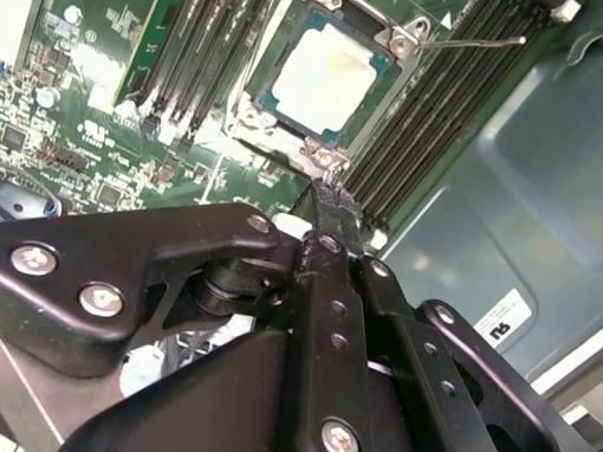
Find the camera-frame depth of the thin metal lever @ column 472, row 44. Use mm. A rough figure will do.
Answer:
237 millimetres.
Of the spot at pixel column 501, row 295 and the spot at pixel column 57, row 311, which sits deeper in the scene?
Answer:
The spot at pixel column 501, row 295.
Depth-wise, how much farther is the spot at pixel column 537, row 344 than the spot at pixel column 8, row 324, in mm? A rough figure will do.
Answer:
107 millimetres.
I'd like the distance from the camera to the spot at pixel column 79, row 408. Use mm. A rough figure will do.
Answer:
63 millimetres.
